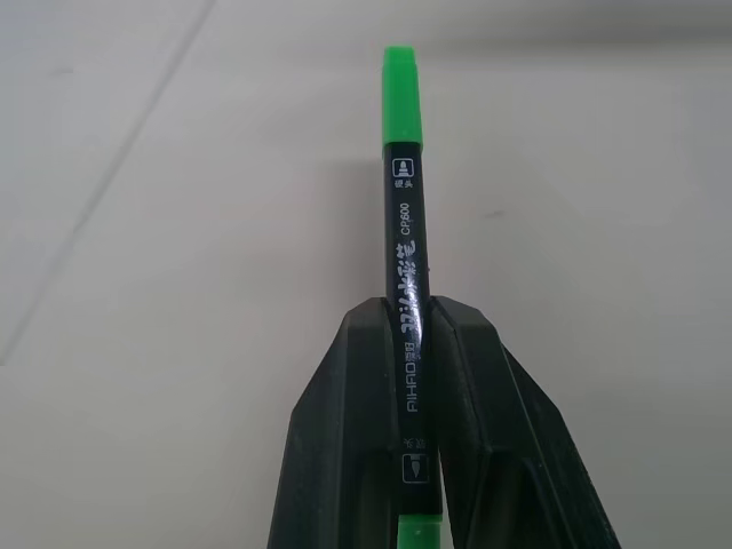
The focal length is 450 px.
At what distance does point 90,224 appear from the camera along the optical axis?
0.620 feet

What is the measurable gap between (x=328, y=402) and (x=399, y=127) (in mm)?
70

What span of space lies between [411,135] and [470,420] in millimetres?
70

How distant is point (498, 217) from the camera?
0.426ft

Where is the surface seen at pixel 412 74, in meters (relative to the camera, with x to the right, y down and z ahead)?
(0.012, -0.052, 0.115)

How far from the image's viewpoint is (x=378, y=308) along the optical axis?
0.290ft

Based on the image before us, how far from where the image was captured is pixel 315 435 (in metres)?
0.061

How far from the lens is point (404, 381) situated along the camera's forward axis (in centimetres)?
8.3

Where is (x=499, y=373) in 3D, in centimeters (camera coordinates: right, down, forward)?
(2.0, 1.5, 6.8)

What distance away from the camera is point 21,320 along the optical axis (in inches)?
6.99

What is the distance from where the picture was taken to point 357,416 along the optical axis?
6.1 cm

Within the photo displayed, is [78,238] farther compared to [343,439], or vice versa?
[78,238]

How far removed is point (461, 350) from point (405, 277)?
0.082 ft

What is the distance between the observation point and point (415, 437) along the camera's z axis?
0.257 feet

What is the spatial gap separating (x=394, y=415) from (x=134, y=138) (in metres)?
0.200

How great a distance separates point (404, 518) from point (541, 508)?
3.0 centimetres

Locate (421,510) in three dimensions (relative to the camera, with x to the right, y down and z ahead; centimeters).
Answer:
(0.9, 4.0, 7.7)

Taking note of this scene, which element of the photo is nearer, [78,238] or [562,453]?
[562,453]

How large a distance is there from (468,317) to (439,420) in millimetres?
19

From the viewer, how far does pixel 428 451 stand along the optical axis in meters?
0.078
